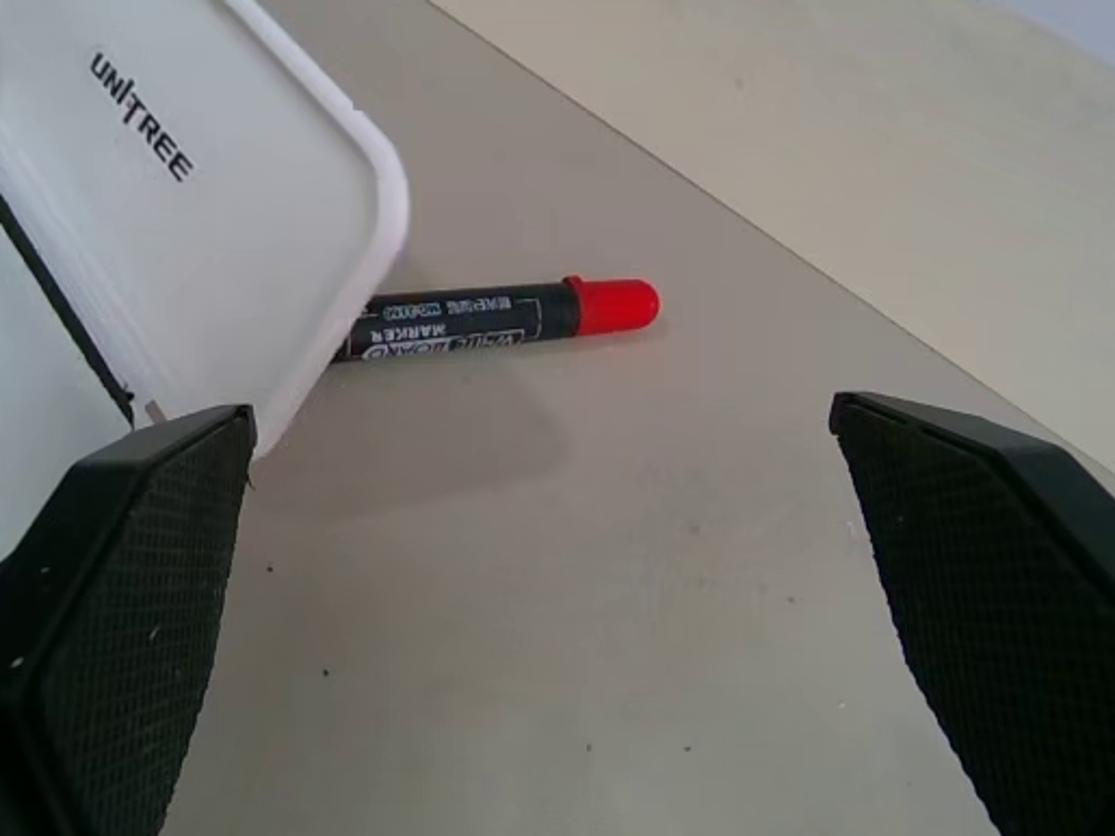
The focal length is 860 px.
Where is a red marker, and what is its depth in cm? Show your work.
Position in the image: (496, 317)
Edge pixels: (492, 289), (498, 345)
Size in the image = √((498 - 492)² + (345 - 289)²) = 56 px
Real size ≈ 1.6 cm
Distance = focal length · real size / size in the image = 860 · 1.6 / 56 = 24.6 cm
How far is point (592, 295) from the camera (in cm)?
26.7
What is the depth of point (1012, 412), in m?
0.306
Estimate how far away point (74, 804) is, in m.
0.060
